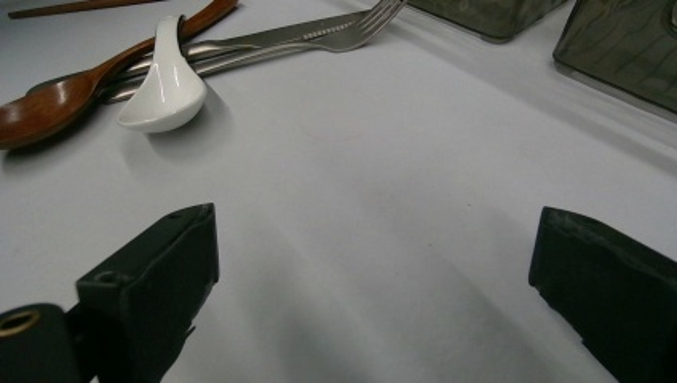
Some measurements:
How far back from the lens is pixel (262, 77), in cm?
Somewhere near 19.8 cm.
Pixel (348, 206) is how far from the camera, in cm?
Close to 13.8 cm.
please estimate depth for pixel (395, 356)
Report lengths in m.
Around 0.103 m.
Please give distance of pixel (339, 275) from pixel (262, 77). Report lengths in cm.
Roughly 12.9 cm in a straight line.
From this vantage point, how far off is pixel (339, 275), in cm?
I'd say 12.1 cm.
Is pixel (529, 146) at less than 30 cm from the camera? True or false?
True
